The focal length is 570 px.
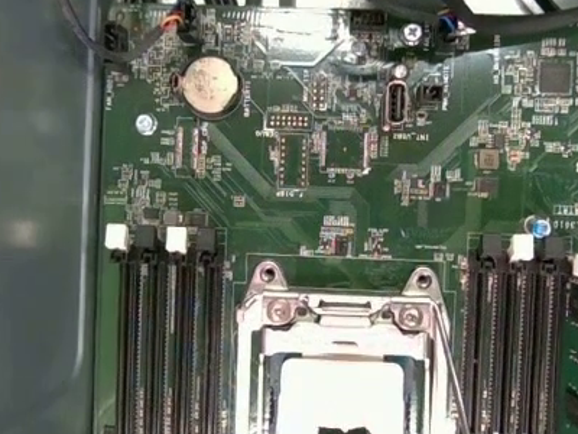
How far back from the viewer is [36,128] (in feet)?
0.562

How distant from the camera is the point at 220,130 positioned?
0.682ft

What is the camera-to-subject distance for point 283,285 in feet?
0.675

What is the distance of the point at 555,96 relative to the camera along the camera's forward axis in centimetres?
19.9

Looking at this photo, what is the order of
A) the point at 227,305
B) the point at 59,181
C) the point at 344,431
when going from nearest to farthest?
1. the point at 344,431
2. the point at 59,181
3. the point at 227,305

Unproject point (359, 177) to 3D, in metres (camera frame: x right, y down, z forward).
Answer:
(0.025, -0.014, 0.205)

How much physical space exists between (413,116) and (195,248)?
89 mm

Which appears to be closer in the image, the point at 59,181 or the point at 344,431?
the point at 344,431

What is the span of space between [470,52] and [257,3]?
0.082 m

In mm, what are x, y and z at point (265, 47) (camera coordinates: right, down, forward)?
(-8, -61, 206)

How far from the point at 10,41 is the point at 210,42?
0.236ft

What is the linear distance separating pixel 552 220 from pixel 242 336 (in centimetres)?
11.9

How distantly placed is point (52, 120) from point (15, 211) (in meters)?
0.035

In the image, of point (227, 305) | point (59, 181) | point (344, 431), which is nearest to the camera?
point (344, 431)

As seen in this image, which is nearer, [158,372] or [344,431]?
[344,431]

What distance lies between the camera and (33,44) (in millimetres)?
166

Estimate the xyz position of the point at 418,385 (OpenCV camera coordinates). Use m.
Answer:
(0.046, 0.060, 0.201)

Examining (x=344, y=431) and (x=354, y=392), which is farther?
(x=354, y=392)

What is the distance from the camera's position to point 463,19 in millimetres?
181

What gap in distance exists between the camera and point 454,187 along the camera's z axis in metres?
0.202

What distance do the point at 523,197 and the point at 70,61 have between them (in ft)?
0.534

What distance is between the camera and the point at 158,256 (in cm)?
20.4

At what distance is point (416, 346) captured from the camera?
198mm
